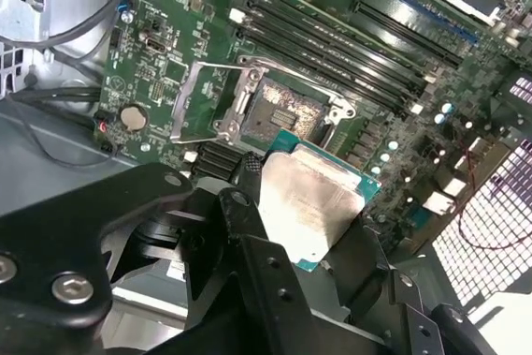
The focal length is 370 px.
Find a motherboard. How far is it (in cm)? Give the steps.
Position in the image: (387, 83)
Endpoints: (98, 125), (493, 125)
Span in the image = 493 - 98 = 395 px
Real span ≈ 31.7 cm
Depth = focal length * real span / span in the image = 370 * 31.7 / 395 = 29.7 cm
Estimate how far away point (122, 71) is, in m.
0.287
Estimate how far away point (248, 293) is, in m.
0.079
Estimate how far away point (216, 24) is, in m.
0.267
